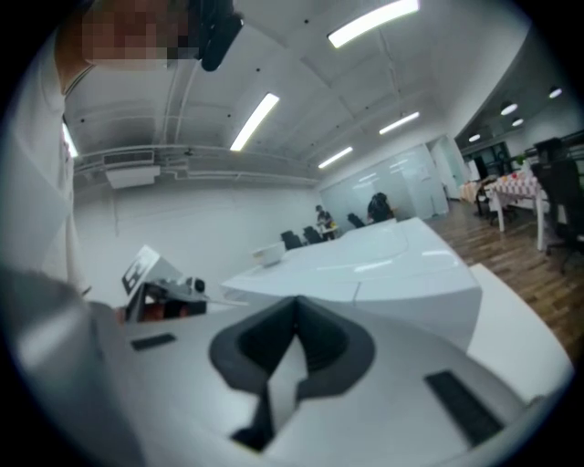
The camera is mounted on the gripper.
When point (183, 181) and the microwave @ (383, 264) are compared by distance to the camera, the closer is the microwave @ (383, 264).
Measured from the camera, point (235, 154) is 10.3 feet away.
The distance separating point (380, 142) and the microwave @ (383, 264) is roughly 18.5 feet.
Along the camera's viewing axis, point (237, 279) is 1.1 feet out.
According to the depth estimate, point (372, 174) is 14.3 feet from the camera.
